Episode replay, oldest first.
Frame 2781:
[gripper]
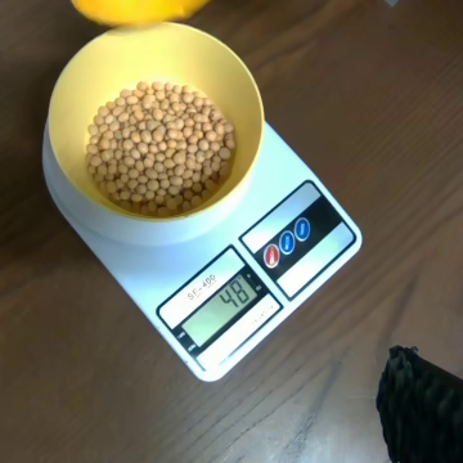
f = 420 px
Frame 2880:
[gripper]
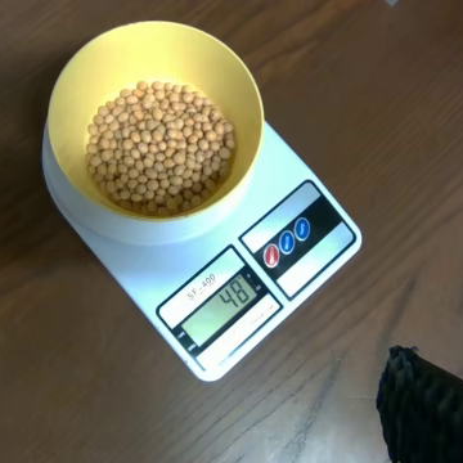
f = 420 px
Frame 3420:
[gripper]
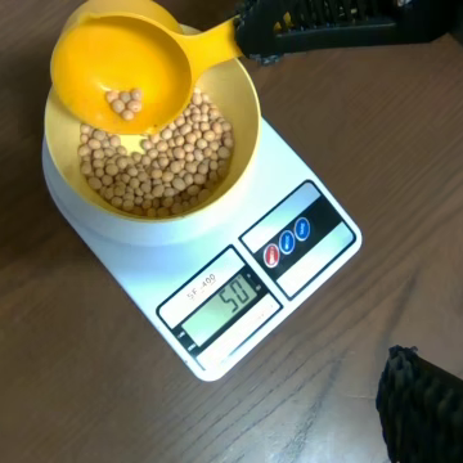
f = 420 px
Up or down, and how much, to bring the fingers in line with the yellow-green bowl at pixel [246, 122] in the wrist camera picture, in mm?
up by 22 millimeters
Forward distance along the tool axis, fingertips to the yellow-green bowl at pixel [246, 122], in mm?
about 180 millimeters
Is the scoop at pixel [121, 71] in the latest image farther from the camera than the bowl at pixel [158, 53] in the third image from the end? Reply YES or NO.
NO
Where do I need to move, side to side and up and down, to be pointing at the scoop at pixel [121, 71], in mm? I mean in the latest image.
left by 31 millimeters / up by 53 millimeters
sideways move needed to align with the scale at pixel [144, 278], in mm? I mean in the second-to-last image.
left by 26 millimeters
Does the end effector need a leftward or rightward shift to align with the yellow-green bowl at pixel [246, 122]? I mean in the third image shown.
right
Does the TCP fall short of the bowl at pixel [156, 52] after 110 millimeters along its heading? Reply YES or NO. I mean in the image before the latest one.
YES
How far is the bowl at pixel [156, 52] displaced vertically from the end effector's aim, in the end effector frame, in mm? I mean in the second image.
up by 59 millimeters
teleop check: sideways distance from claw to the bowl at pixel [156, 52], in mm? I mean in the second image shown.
left by 18 millimeters
